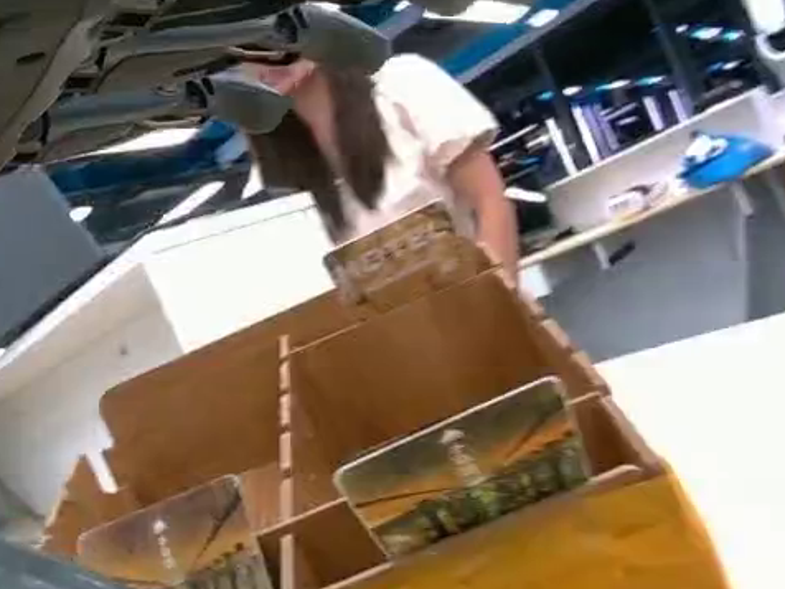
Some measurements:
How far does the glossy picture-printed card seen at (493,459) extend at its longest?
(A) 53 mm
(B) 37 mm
(A) 53 mm
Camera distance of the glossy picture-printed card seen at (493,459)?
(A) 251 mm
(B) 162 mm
(B) 162 mm
